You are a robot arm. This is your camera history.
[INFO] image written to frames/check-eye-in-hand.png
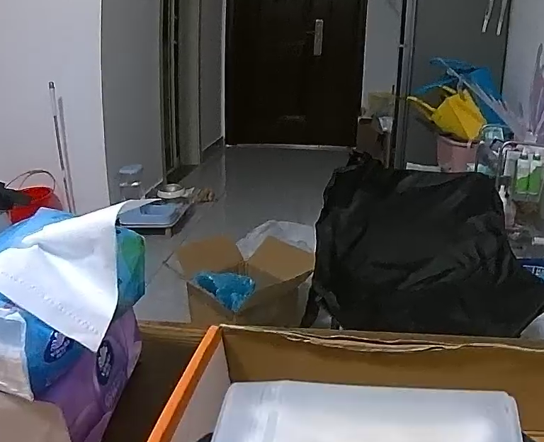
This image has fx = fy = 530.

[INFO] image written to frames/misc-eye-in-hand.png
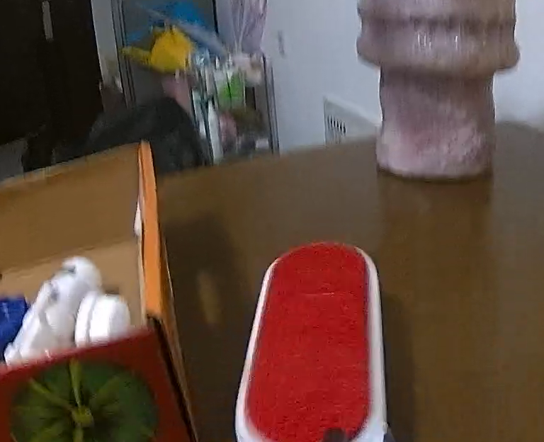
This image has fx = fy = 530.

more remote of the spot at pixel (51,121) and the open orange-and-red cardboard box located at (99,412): the spot at pixel (51,121)
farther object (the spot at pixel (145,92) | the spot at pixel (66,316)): the spot at pixel (145,92)
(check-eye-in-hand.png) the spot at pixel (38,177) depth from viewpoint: 262 cm
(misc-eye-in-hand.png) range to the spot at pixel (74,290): 29 cm
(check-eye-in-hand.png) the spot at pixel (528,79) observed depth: 217 cm
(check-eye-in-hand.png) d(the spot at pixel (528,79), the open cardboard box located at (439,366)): 228 cm
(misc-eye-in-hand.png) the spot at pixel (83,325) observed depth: 24 cm
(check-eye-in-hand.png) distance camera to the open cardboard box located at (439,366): 30 cm
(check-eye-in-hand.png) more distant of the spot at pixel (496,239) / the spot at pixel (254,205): the spot at pixel (254,205)
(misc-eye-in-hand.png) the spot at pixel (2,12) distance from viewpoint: 383 cm
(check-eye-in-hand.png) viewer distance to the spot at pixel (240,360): 32 cm
